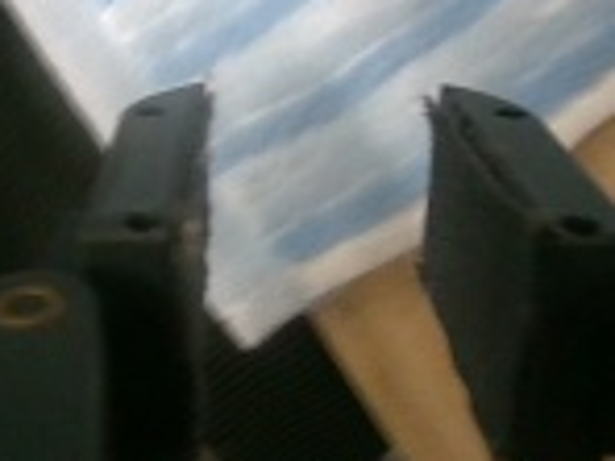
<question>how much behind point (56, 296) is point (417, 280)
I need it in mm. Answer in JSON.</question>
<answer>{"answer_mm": 83}</answer>
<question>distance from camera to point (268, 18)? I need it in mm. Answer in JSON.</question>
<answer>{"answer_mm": 153}</answer>
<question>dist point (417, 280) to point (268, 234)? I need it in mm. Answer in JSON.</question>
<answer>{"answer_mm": 26}</answer>
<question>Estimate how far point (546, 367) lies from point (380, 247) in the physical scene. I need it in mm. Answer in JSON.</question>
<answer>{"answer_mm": 72}</answer>
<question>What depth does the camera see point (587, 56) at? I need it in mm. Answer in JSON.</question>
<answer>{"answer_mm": 151}</answer>
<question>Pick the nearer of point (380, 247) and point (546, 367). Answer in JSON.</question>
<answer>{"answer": "point (546, 367)"}</answer>
